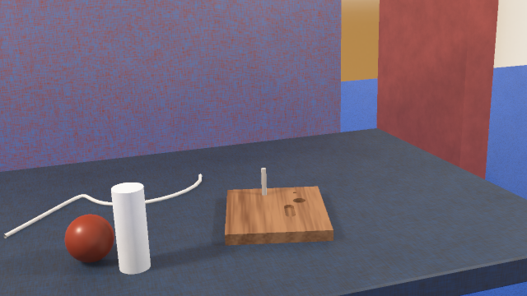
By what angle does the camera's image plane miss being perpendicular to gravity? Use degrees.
74

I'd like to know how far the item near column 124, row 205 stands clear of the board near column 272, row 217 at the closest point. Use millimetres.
83

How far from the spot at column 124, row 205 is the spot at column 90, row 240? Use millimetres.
57

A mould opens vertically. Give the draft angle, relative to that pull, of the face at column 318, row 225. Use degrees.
90

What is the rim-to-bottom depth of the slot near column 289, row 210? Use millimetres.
4

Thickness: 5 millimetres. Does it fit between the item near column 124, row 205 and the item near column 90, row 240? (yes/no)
Yes.

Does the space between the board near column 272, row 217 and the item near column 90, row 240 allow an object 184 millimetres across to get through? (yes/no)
No.

